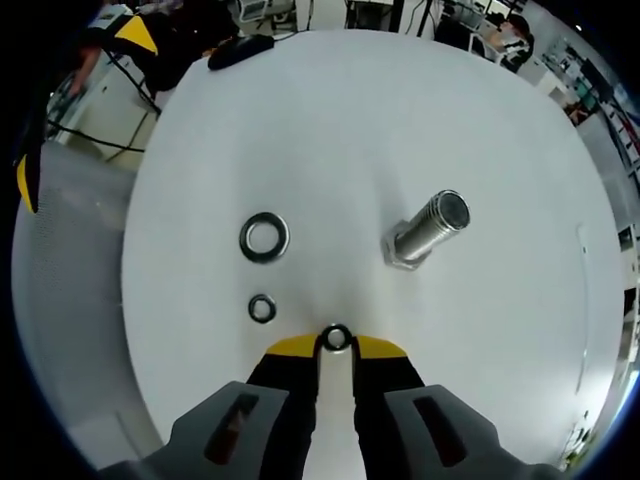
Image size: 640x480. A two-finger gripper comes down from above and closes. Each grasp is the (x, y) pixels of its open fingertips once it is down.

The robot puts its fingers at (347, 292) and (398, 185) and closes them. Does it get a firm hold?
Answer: No

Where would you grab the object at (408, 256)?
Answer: [[399, 209], [446, 255]]

